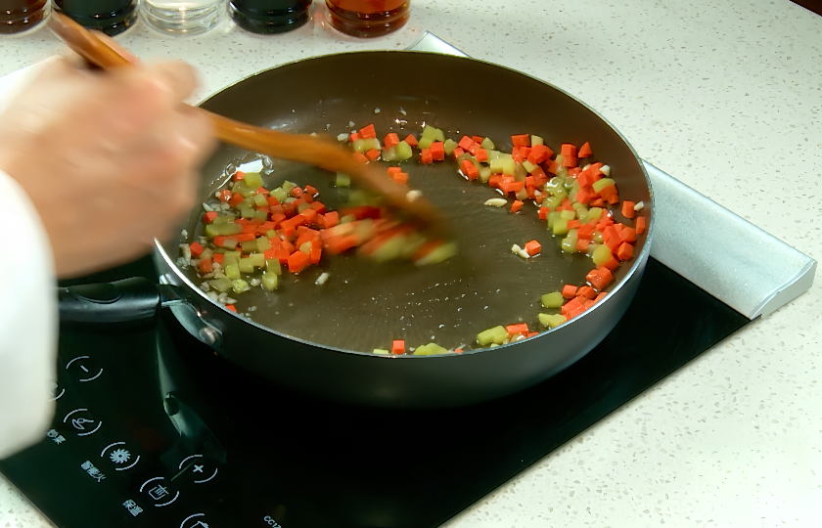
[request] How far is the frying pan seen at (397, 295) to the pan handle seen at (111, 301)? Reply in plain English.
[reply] roughly 17.8 cm
